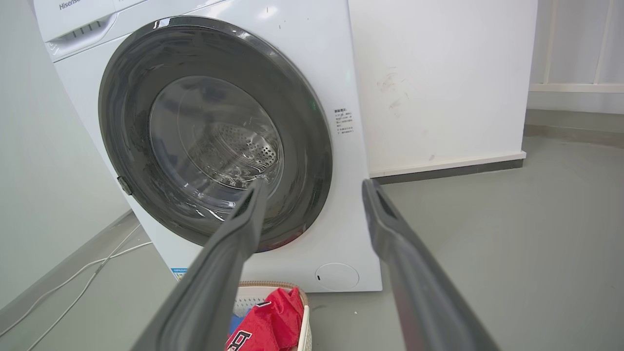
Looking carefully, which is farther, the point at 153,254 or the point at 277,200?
the point at 153,254

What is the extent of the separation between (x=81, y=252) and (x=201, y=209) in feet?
3.315

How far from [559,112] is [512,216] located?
92.6 cm

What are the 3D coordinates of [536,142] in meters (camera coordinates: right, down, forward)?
(1.131, -0.152, 1.160)

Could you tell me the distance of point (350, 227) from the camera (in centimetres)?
54.4

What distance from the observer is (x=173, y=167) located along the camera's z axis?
572mm

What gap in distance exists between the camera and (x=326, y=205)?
1.718ft

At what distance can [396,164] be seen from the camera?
1094 millimetres

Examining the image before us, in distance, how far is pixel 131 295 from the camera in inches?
33.91

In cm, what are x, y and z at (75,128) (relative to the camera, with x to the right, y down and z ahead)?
(-111.9, -21.5, 112.0)

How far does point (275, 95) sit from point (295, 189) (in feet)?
0.591

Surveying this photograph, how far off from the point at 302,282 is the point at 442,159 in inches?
31.80

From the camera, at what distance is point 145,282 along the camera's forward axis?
0.901 meters

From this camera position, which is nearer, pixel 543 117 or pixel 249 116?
pixel 249 116

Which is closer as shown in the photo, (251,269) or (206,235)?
(206,235)

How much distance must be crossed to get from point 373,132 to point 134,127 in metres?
0.847

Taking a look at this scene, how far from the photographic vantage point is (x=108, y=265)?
105.7cm

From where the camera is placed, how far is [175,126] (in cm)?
52.2

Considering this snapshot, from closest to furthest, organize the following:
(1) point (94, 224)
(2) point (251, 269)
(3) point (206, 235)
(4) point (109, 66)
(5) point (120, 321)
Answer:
(4) point (109, 66), (3) point (206, 235), (2) point (251, 269), (5) point (120, 321), (1) point (94, 224)

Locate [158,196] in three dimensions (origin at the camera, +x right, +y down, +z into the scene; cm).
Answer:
(-34.8, 5.4, 55.1)

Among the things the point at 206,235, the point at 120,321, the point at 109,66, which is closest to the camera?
the point at 109,66

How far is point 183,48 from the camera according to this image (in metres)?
0.387

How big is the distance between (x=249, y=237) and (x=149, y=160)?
56.1 cm
